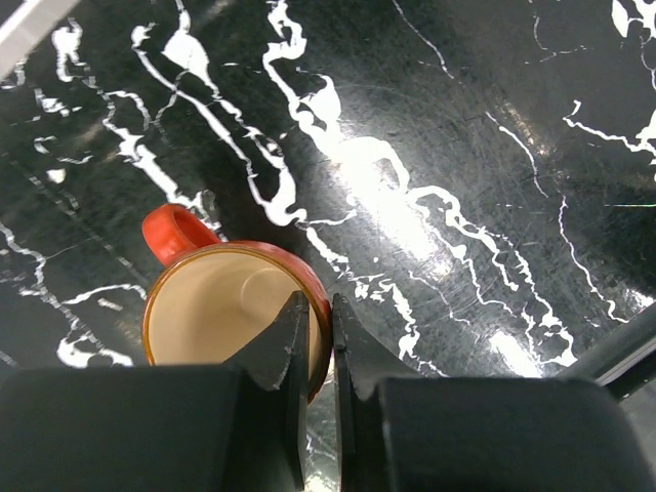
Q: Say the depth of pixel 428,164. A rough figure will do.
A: Approximately 19 centimeters.
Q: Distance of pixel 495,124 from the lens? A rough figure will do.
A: Approximately 19 centimeters.
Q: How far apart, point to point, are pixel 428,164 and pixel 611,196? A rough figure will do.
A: Approximately 10 centimeters.
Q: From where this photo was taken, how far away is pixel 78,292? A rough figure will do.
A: Approximately 19 centimeters.
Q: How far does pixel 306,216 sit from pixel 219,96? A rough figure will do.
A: Approximately 7 centimeters.
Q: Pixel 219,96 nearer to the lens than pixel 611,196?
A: Yep.
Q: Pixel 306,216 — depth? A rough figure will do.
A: Approximately 19 centimeters.
